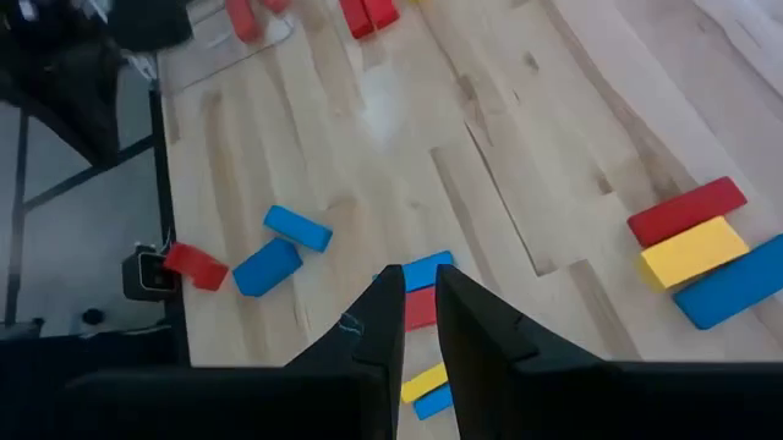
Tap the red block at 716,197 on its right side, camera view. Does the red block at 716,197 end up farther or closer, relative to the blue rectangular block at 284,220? closer
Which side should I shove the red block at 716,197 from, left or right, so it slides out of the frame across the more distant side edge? right
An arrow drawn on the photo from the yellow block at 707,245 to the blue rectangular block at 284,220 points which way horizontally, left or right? left
